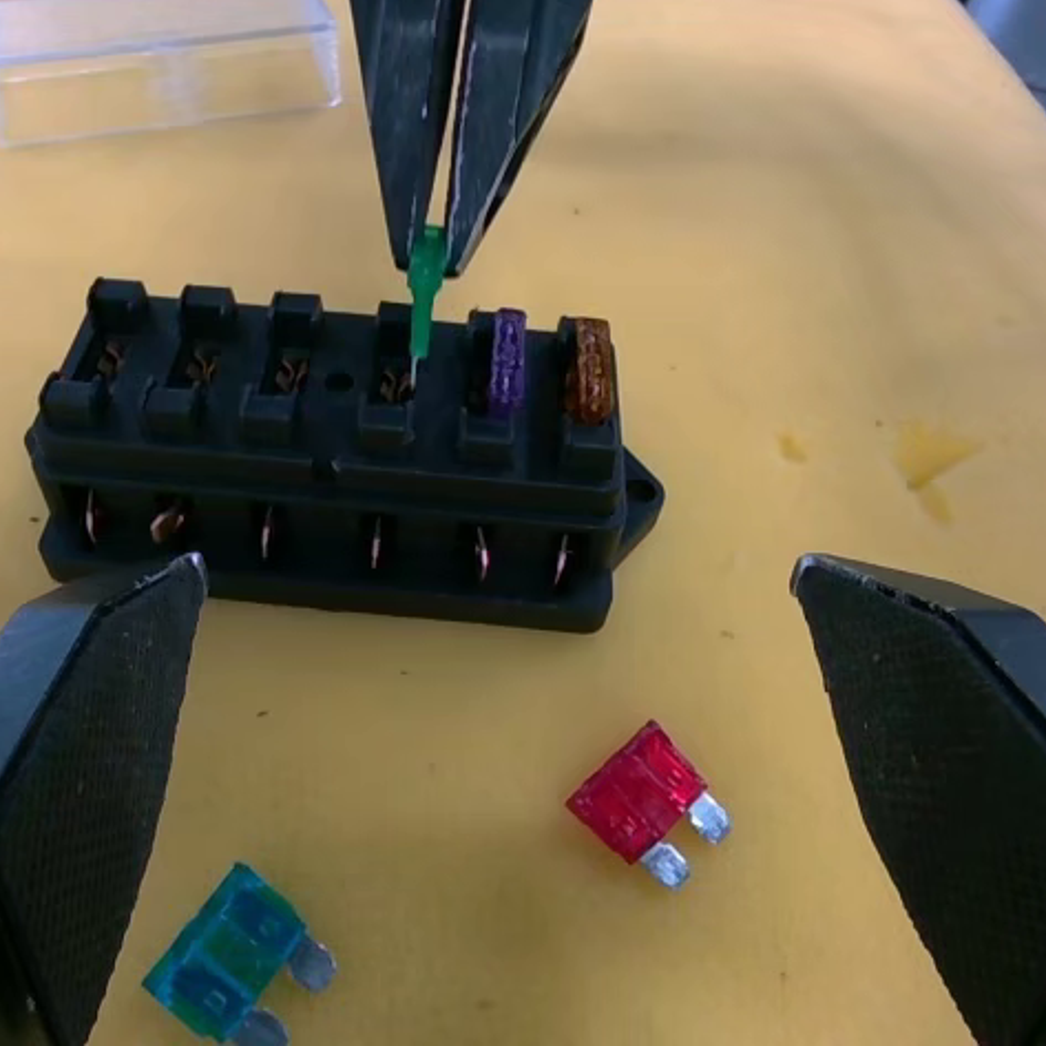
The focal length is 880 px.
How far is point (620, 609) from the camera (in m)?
0.155
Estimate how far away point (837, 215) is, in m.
0.226
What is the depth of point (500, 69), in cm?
11.8
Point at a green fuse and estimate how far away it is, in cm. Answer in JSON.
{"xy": [427, 255], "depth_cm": 13.1}
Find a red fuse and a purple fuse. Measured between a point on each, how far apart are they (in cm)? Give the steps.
Red fuse: at (649, 781), depth ≈ 12.7 cm
Purple fuse: at (507, 350), depth ≈ 14.0 cm
Gap in the image plane ≈ 6.8 cm
Depth gap = 14.0 − 12.7 = 1.3 cm
Straight-line distance = √(gap in the image plane² + depth gap²) = √(6.8² + 1.3²) = 6.9 cm
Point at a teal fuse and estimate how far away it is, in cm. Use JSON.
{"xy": [246, 934], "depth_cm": 11.4}
